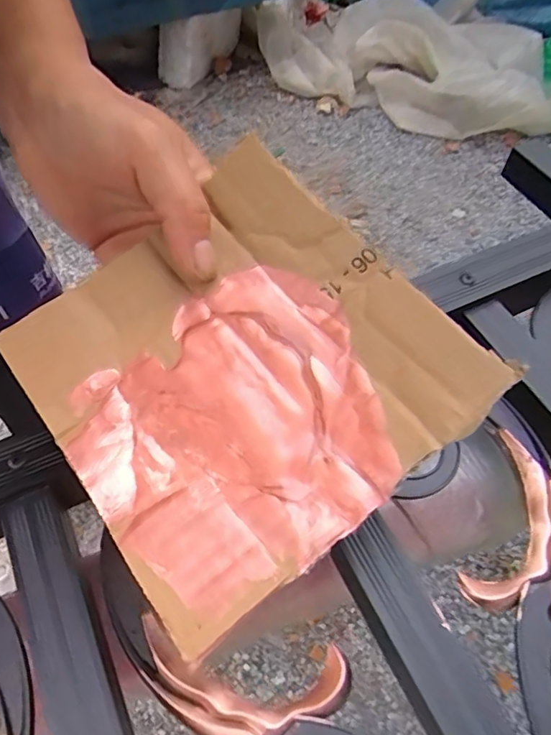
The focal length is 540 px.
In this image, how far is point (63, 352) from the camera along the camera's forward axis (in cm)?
22.9

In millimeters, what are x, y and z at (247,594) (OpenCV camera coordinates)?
(-10, 79, 188)

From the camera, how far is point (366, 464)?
207 millimetres

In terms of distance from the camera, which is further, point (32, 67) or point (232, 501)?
point (32, 67)

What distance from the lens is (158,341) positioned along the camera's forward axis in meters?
0.237

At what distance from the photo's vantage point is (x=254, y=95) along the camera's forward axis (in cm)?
141.9

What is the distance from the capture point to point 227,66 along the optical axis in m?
1.405

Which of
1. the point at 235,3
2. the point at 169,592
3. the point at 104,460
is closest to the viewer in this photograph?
the point at 169,592

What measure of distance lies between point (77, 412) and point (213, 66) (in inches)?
55.57

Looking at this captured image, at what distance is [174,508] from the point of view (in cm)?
20.8

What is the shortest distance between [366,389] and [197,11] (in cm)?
128.6

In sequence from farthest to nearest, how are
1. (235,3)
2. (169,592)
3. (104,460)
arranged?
(235,3) > (104,460) > (169,592)

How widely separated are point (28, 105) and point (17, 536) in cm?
19.1

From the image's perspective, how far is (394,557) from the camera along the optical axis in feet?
0.805

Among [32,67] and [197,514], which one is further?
[32,67]

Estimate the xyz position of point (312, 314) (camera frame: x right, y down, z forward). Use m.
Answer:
(0.016, -0.023, 0.234)

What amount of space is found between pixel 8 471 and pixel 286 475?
0.138 metres

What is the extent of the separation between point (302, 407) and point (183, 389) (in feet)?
0.165

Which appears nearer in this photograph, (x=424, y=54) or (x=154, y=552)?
(x=154, y=552)

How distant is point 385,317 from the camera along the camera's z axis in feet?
0.733

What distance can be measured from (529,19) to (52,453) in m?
1.672

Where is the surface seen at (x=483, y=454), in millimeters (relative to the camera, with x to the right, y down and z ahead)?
(123, 52, 324)

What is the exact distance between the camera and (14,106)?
239 millimetres
